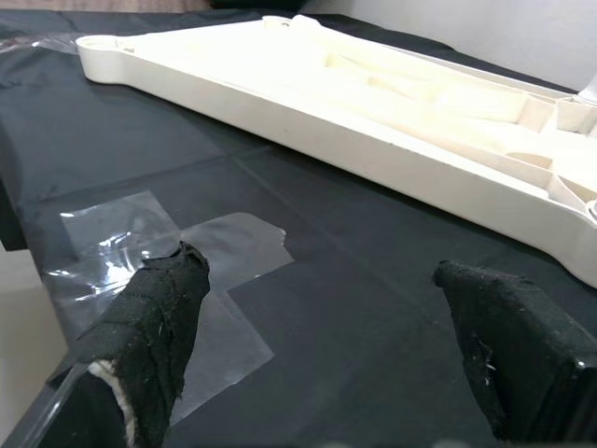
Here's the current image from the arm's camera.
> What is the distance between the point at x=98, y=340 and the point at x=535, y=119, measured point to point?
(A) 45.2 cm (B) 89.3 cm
A
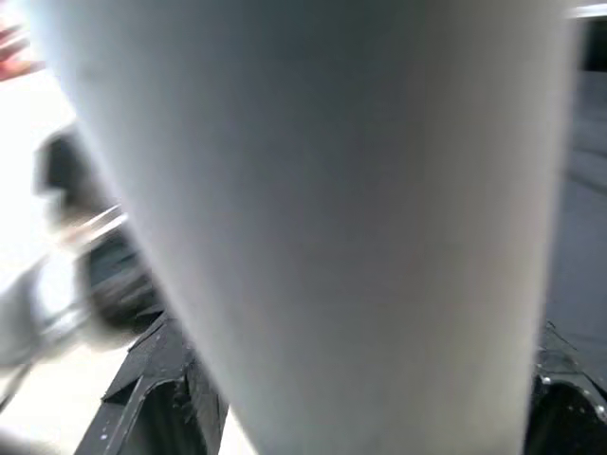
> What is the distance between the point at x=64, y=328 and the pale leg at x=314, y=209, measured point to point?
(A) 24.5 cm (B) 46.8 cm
A
